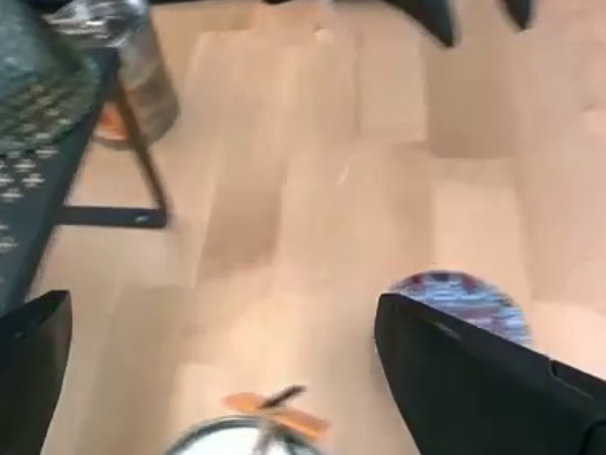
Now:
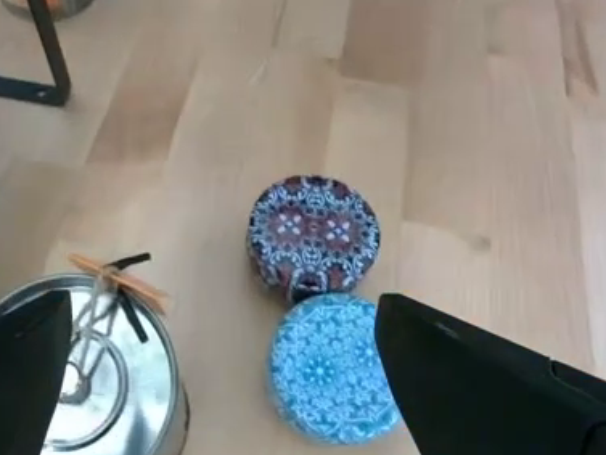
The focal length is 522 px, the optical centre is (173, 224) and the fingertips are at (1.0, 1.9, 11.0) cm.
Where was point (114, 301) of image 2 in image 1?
[276, 442]
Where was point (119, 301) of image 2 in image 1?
[282, 442]
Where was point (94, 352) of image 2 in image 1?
out of view
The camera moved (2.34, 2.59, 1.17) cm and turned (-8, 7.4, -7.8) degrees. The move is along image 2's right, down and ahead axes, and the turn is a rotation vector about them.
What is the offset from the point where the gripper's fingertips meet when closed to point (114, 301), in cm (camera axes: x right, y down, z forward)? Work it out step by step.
Same point in image 1: (276, 442)
Lens distortion: small
With the camera's turn undone = (276, 442) rotated by (8, -7.4, 7.8) degrees = (180, 365)
Parallax in x = 180 - 114 = 66 px
Pixels from centre = 180 - 173 = 7 px
Depth = (focal length · move right - pixels from centre · move ahead) / parallax = (522 · 2.34 - 7 · 1.17) / 66 = (1221.48 - 8.19) / 66 = 1213.29 / 66 = 18.4 cm
Right of the camera = (x - centre x) · depth / focal length = (114 - 173) · 18.4 / 522 = -2.1 cm
Down from the camera = (y - centre y) · depth / focal length = (301 - 224) · 18.4 / 522 = 2.7 cm
From the fingertips = (right, down, depth) - fingertips = (-2.1, 2.7, 18.4) - (1.0, 1.9, 11.0) = (-3.1, 0.8, 7.4) cm
If I closed now, would that point be between the fingertips? no
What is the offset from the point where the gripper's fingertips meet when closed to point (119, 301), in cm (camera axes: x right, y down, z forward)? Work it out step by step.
Same point in image 1: (282, 442)
Lens distortion: small
With the camera's turn undone = (282, 442) rotated by (8, -7.4, 7.8) degrees = (186, 366)
Parallax in x = 186 - 119 = 67 px
Pixels from centre = 186 - 173 = 13 px
Depth = (focal length · move right - pixels from centre · move ahead) / parallax = (522 · 2.34 - 13 · 1.17) / 67 = (1221.48 - 15.21) / 67 = 1206.27 / 67 = 18.0 cm
Right of the camera = (x - centre x) · depth / focal length = (119 - 173) · 18.0 / 522 = -1.9 cm
Down from the camera = (y - centre y) · depth / focal length = (301 - 224) · 18.0 / 522 = 2.7 cm
From the fingertips = (right, down, depth) - fingertips = (-1.9, 2.7, 18.0) - (1.0, 1.9, 11.0) = (-2.9, 0.8, 7.0) cm
If I closed now, would that point be between the fingertips? no
